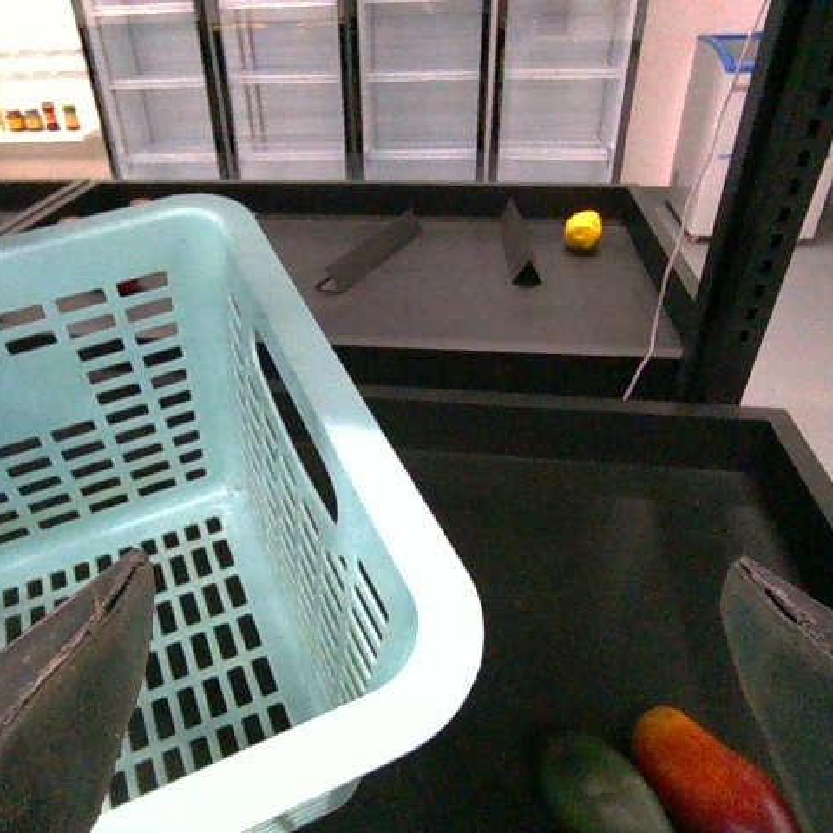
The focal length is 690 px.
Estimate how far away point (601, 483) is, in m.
0.749
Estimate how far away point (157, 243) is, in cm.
34.6
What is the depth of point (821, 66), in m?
0.567
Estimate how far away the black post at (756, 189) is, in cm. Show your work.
Actual size ≈ 7.4 cm
Edge pixels: (727, 179), (806, 207)
Size in the image = √((806 - 727)² + (207 - 179)²) = 84 px
Depth = focal length × actual size / size in the image = 690 × 7.4 / 84 = 60.8 cm
